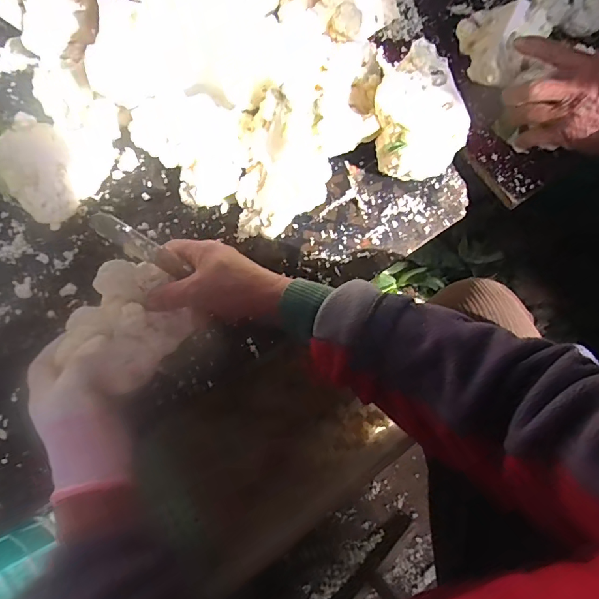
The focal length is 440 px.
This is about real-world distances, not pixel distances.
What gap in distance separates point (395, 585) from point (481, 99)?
2.469ft

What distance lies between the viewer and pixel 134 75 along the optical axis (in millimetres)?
480

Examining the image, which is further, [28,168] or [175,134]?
[175,134]

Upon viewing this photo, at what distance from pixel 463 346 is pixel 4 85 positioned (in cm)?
59.0

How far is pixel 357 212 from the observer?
20.07 inches

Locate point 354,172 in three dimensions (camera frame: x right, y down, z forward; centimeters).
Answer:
(6.5, -14.9, 51.5)

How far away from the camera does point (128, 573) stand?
0.969ft

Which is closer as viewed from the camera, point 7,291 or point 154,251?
point 154,251

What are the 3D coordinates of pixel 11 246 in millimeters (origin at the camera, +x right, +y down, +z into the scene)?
(-315, -58, 479)

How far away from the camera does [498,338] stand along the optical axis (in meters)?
0.31

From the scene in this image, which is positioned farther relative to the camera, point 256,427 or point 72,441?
point 256,427

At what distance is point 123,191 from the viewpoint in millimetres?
499

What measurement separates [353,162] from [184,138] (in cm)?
19.6

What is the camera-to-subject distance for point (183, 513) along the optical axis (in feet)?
1.86

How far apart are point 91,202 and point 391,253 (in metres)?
0.34

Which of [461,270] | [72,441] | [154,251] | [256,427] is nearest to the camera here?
[72,441]

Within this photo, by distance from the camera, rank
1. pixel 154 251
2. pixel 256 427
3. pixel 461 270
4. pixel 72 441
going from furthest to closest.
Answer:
pixel 461 270
pixel 256 427
pixel 154 251
pixel 72 441

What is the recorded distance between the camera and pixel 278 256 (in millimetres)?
494

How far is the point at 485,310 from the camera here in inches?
14.86

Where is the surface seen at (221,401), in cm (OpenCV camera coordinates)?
(-11.1, 14.6, 62.6)

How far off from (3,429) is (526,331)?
50.8 cm

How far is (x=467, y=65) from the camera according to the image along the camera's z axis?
1.736 feet

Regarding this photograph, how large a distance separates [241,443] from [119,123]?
0.44 metres
